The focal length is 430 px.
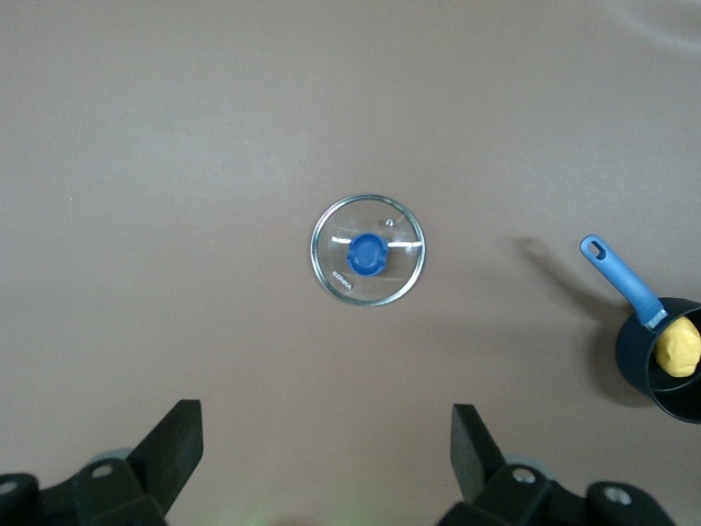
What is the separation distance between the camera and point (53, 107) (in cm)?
63.8

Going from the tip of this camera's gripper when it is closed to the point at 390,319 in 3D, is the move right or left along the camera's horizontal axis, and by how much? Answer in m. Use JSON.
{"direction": "right", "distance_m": 0.068}

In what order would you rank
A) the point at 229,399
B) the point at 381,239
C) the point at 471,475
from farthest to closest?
the point at 229,399
the point at 381,239
the point at 471,475

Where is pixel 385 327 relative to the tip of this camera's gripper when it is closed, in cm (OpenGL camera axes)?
(5.9, -3.1, -50.6)

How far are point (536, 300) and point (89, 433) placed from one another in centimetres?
76.3

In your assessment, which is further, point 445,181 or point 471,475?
point 445,181

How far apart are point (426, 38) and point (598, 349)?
0.544 metres

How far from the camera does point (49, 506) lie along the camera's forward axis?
0.324 ft

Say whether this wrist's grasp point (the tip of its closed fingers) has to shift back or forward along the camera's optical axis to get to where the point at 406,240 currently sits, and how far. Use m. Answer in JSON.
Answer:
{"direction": "forward", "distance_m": 0.486}

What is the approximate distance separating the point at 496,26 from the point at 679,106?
294mm

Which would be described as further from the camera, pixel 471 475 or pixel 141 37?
pixel 141 37

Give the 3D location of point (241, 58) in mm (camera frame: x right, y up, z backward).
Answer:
(-166, 309, -623)

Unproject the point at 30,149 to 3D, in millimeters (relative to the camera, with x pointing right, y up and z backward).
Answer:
(-497, 181, -646)

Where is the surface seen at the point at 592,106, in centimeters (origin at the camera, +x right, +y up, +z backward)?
(35.2, 23.8, -62.1)

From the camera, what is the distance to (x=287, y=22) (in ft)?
2.020

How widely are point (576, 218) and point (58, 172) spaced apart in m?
0.798

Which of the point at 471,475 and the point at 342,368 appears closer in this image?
the point at 471,475

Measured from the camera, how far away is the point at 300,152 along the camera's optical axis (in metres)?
0.638

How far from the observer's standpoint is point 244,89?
0.629 m

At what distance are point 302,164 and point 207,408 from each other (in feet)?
1.385

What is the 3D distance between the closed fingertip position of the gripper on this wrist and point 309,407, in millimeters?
554

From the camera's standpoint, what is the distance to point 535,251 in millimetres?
650

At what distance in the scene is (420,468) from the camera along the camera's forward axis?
27.51 inches

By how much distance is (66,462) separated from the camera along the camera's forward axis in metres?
0.711

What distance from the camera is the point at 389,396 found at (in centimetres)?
68.4

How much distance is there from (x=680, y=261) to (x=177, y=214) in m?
0.778

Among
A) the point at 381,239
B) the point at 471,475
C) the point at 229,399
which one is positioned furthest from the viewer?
the point at 229,399
